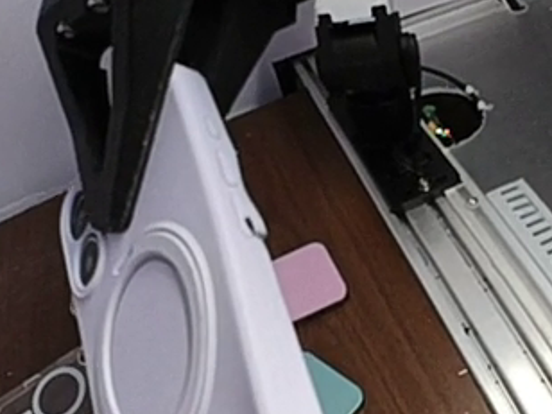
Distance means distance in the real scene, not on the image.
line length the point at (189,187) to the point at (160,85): 3.2 cm
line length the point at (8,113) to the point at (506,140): 57.6 cm
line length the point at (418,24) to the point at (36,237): 53.9 cm
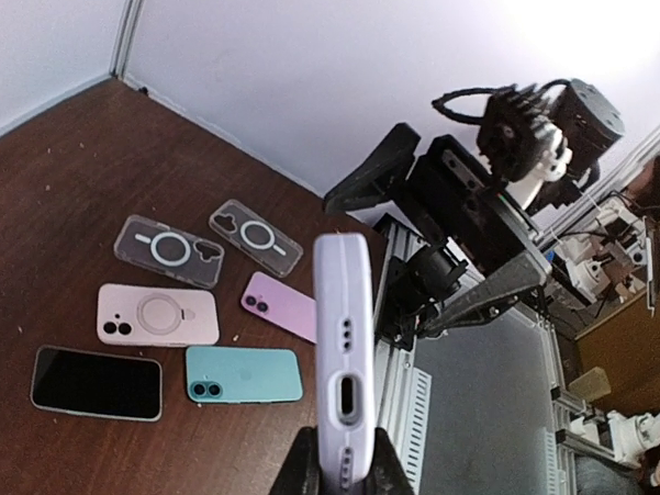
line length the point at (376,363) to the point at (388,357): 2.8 cm
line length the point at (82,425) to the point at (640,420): 115.9 cm
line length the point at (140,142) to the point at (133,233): 21.6 cm
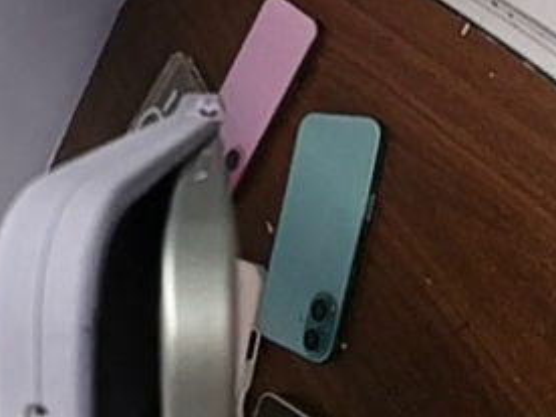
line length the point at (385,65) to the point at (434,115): 5.2 cm
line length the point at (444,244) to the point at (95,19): 55.0 cm
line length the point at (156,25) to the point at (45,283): 59.3 cm
